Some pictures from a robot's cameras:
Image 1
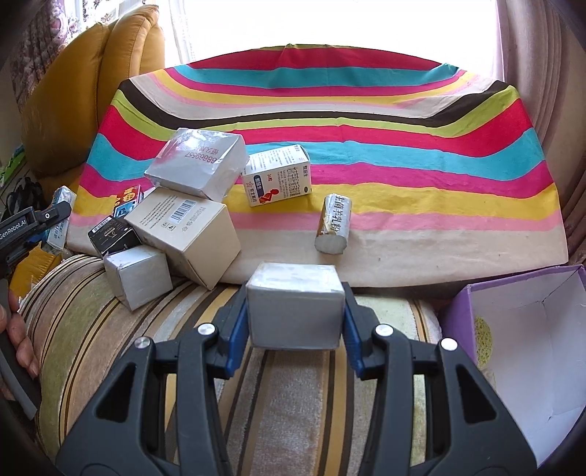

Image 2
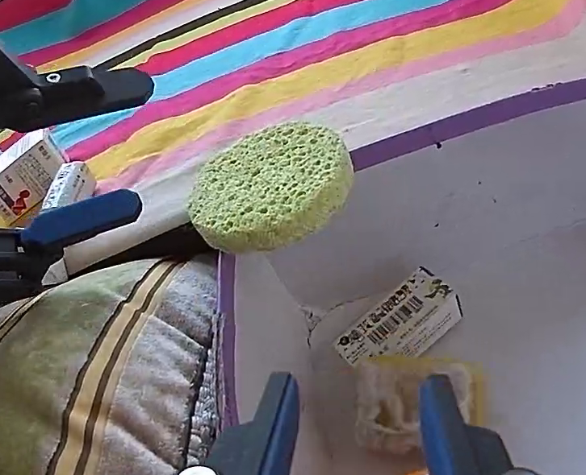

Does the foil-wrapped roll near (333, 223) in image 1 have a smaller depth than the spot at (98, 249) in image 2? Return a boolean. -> True
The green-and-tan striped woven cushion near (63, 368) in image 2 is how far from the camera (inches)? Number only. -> 6.7
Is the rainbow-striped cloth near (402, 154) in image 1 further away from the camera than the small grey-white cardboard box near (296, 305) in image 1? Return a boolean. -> True
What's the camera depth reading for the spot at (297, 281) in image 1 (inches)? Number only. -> 4.1
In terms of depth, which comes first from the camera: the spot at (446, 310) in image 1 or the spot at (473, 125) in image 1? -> spot at (446, 310) in image 1
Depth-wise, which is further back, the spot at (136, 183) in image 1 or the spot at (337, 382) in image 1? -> spot at (136, 183) in image 1
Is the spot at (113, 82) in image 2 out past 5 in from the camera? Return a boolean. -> True
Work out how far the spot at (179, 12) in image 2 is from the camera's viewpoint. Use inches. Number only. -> 23.7
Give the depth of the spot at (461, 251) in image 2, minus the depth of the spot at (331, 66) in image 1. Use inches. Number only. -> -7.7
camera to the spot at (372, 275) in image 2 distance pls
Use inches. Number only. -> 12.0
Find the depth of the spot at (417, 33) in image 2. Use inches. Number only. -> 13.3
